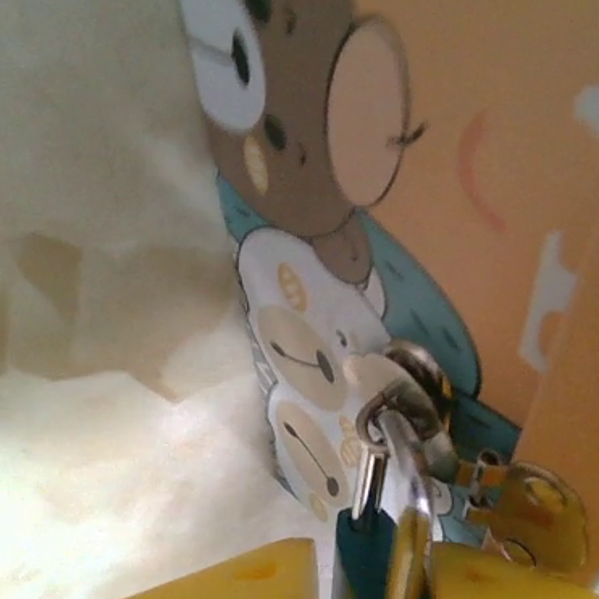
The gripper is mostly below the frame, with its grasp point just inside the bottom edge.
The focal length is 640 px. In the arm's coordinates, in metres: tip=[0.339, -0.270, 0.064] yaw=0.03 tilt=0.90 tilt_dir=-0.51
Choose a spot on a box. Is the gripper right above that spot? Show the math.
Box: pixel (418, 110)
Where the gripper would land: (177, 391)
Gap right in the image ≈ 0.018 m
Gap up in the image ≈ 0.061 m
Image right, in the arm's axes = (cos(yaw), sin(yaw)) = (cos(0.03), sin(0.03)) = (1.000, 0.030)
Image up, in the arm's axes = (-sin(yaw), cos(yaw)) = (-0.030, 1.000)
Move = gap right × image right + gap up × image up = 0.018 × (1.000, 0.030) + 0.061 × (-0.030, 1.000) = (0.016, 0.062) m
Target = tip + move = (0.339, -0.270) + (0.016, 0.062) = (0.355, -0.208) m
Distance to move = √(0.016² + 0.062²) = 0.064 m
Lined up (within 0.02 m)? 0.064 ≥ 0.02, so no
